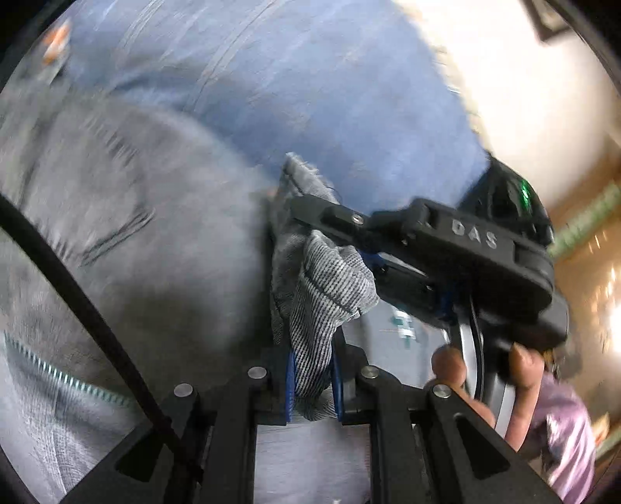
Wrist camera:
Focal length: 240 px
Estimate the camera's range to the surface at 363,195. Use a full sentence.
The distance between the camera and the surface at 363,195 comes out to 449 millimeters.
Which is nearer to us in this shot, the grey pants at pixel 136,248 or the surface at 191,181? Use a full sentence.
Weighing the grey pants at pixel 136,248 against the surface at 191,181 for camera distance, the nearer is the grey pants at pixel 136,248.
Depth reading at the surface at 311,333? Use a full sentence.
The surface at 311,333 is at a depth of 97 millimeters.
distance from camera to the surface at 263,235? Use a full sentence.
From where the picture was taken, the surface at 263,235 is about 236 millimeters away.
